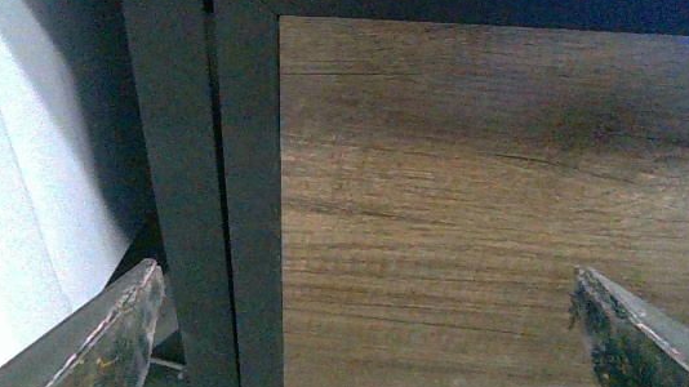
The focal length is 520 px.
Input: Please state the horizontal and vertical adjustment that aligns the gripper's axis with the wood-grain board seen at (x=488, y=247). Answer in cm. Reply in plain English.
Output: The sideways and vertical offset from the gripper's axis to the wood-grain board seen at (x=488, y=247) is 8.7cm right and 11.3cm down.
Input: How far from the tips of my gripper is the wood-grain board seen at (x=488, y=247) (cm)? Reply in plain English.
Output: The wood-grain board seen at (x=488, y=247) lies roughly 21.0cm from the fingertips.
